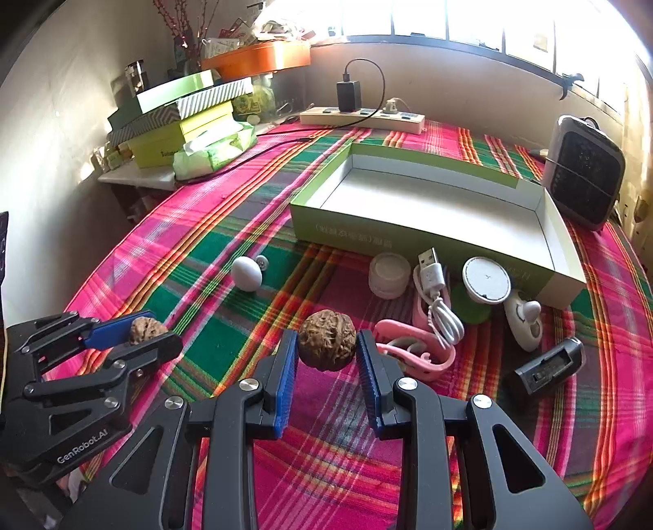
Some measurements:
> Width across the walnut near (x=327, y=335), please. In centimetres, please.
2.5
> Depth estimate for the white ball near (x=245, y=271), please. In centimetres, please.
16.5
